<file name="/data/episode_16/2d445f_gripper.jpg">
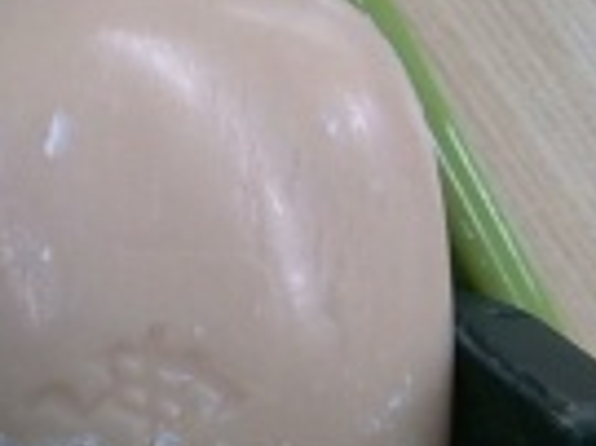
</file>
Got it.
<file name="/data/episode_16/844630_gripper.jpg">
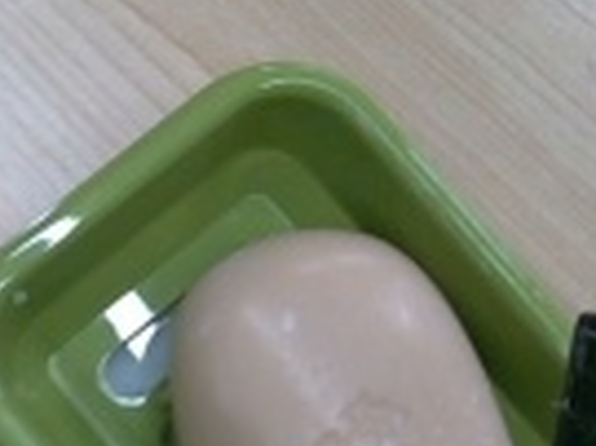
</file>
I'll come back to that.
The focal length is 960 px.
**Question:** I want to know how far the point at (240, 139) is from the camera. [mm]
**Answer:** roughly 188 mm

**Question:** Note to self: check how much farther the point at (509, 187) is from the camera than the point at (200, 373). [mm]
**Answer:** roughly 64 mm

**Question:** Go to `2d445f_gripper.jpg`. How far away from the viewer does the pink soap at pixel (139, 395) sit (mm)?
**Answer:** roughly 76 mm

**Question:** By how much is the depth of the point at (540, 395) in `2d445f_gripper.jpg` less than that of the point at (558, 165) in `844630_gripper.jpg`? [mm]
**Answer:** 151 mm

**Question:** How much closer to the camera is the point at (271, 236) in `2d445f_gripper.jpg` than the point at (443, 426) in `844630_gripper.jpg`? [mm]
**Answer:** 91 mm

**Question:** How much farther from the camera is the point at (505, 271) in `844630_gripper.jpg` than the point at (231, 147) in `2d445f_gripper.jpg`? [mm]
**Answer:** 102 mm

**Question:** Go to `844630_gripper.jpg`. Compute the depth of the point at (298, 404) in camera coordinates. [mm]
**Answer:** roughly 164 mm

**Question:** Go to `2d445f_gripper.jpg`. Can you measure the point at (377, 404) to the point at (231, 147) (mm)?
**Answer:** roughly 25 mm

